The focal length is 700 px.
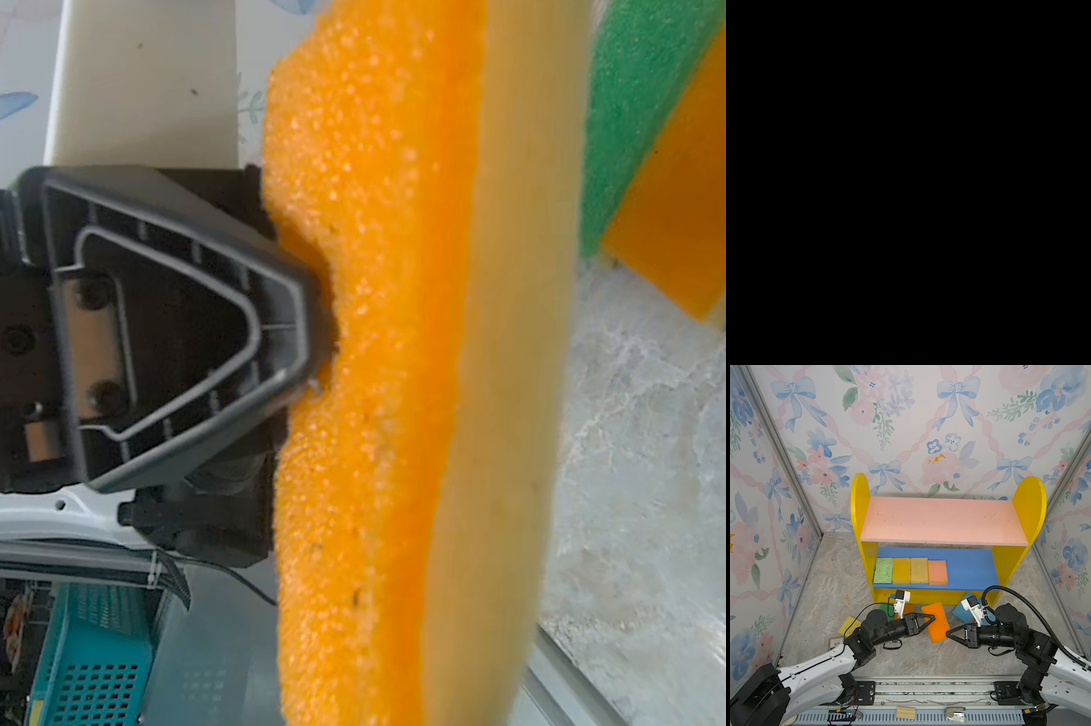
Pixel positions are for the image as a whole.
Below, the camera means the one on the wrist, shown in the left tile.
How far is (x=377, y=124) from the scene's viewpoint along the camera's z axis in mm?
88

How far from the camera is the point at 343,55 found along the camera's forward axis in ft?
0.324

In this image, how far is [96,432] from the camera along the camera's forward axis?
0.148 metres

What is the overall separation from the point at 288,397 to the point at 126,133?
0.090 meters

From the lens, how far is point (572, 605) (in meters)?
0.308

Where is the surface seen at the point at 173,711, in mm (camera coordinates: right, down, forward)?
(-194, 342, 726)

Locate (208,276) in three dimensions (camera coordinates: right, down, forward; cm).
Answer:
(-2.6, -1.3, 12.0)

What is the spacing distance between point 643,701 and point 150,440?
226mm

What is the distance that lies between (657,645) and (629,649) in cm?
1.4

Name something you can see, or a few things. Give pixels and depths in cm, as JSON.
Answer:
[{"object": "green sponge", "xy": [645, 83], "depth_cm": 30.9}]

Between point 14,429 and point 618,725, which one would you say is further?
point 618,725

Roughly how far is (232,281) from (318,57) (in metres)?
0.035

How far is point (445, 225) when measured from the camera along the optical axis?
76mm

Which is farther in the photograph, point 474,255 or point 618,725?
point 618,725

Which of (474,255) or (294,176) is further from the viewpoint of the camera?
(294,176)

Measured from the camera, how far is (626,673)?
275mm

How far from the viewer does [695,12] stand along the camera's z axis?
0.293 meters

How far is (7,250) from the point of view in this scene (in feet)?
0.523
